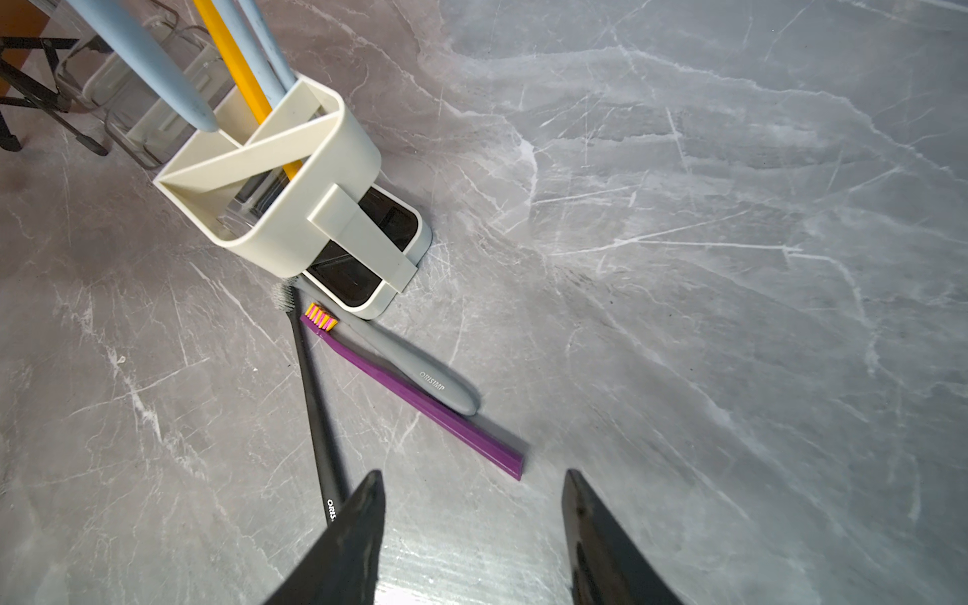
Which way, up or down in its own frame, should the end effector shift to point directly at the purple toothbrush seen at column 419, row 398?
down
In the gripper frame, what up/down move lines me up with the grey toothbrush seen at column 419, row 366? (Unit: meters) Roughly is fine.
down by 0.05
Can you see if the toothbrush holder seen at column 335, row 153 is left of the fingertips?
yes
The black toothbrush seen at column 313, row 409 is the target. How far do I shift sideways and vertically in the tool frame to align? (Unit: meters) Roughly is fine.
left by 0.11, then down by 0.08
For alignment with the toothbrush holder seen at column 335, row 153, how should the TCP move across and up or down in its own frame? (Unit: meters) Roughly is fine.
left by 0.06, then up by 0.07
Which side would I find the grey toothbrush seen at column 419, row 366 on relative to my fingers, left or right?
left
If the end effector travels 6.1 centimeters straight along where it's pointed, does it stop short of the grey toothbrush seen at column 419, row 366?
yes
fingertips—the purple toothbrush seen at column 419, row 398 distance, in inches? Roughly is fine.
5
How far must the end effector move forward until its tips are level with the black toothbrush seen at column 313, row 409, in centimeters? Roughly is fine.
11
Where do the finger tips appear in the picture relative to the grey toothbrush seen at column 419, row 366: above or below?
below
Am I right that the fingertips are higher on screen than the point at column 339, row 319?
no
